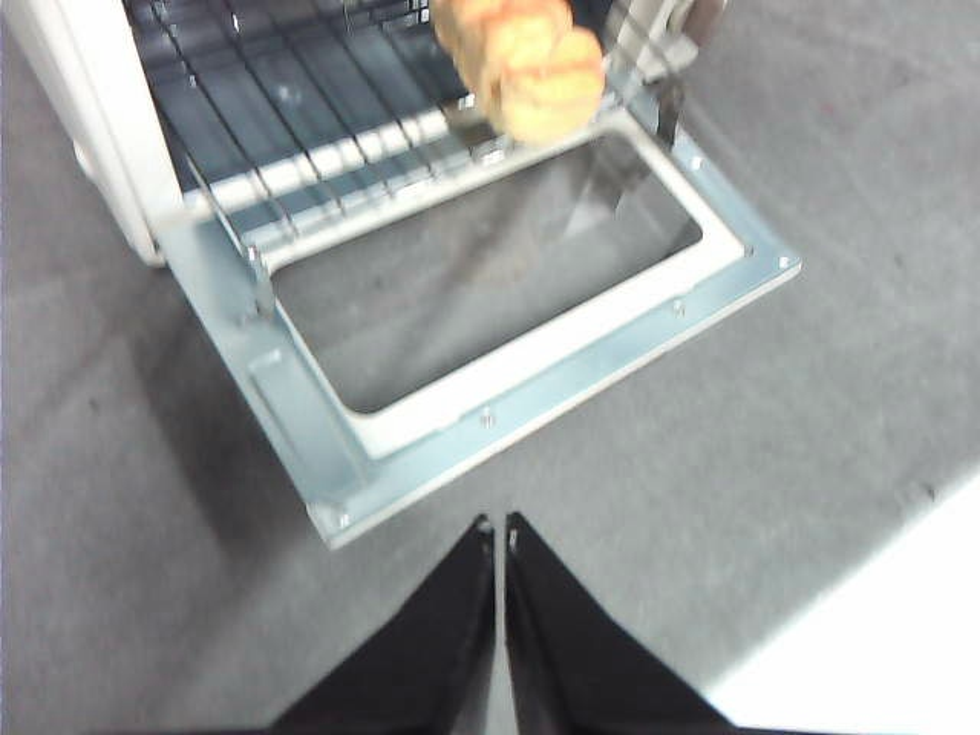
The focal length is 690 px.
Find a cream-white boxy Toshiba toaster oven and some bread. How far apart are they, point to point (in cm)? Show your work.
Cream-white boxy Toshiba toaster oven: at (414, 284), depth ≈ 38.3 cm
Bread: at (532, 68), depth ≈ 30.8 cm
Offset across the image ≈ 10.6 cm
Depth offset = 38.3 - 30.8 = 7.5 cm
Total distance = √(offset across the image² + depth offset²) = √(10.6² + 7.5²) = 13.0 cm
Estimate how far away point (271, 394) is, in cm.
29.8
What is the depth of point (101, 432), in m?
0.315
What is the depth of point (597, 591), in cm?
32.9
